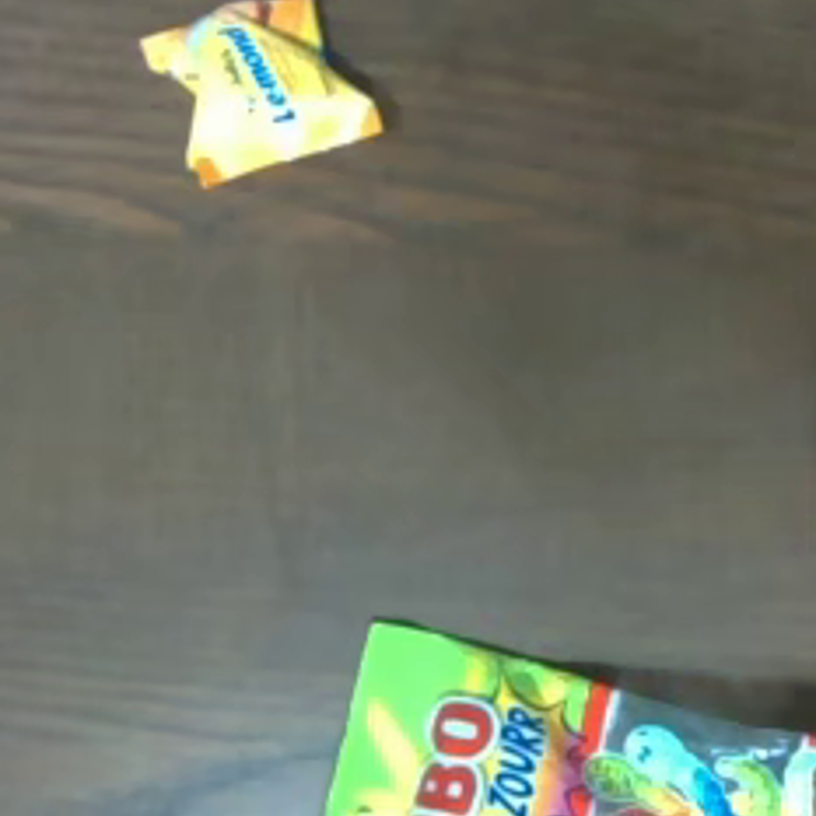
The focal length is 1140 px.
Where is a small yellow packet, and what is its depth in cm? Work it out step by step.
Location: (285, 110)
Endpoints: (228, 7), (291, 159)
Apparent size = √((291 - 228)² + (159 - 7)²) = 165 px
Real size ≈ 5.7 cm
Distance from the camera = focal length × real size / apparent size = 1140 × 5.7 / 165 = 39.4 cm
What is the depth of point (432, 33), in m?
0.426
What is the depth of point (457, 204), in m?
0.419
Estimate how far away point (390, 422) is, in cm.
40.8
